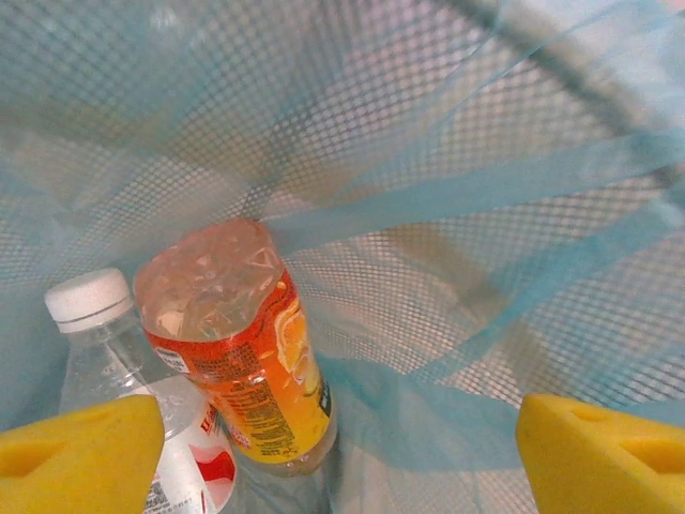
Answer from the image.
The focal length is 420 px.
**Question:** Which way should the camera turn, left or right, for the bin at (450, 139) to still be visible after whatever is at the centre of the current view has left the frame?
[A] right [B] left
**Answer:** A

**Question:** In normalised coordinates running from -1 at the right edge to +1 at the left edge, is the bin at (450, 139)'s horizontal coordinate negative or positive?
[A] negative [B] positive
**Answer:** A

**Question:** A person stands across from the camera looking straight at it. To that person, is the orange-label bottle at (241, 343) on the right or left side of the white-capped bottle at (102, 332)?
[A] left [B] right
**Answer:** A

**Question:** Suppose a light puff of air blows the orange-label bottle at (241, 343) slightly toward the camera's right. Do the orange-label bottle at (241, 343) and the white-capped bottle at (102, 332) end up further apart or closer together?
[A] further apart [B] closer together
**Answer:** A

